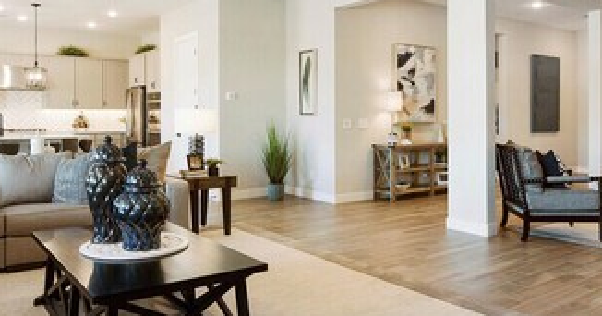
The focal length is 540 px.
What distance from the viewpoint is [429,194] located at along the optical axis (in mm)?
7885

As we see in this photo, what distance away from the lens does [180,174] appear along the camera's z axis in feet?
18.0

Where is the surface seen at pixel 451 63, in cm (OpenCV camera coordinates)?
(156, -98, 559)

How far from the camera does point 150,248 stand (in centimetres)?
271

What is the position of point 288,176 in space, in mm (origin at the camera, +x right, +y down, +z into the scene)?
(-179, 262, 8043)

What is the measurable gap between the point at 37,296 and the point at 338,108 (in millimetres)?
4699

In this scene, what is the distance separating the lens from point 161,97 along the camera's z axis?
9.05 m

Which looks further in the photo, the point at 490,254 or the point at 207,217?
the point at 207,217

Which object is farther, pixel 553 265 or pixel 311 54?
pixel 311 54

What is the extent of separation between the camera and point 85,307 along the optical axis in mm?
3121

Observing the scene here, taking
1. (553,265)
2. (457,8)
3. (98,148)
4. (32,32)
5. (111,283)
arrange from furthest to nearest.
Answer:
(32,32), (457,8), (553,265), (98,148), (111,283)

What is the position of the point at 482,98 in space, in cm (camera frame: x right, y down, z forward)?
(176, -58, 525)

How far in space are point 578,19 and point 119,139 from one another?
29.2ft

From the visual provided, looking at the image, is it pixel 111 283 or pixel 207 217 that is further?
pixel 207 217

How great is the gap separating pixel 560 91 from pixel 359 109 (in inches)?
197

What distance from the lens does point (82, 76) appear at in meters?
10.5

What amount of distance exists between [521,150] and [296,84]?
3.55 meters

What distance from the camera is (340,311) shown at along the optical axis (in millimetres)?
3220

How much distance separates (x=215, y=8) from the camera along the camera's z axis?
7.36m

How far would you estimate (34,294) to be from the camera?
11.5ft

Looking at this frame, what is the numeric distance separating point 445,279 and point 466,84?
7.65 ft

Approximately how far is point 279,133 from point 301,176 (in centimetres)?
71

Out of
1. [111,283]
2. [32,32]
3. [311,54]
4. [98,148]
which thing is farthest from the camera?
[32,32]
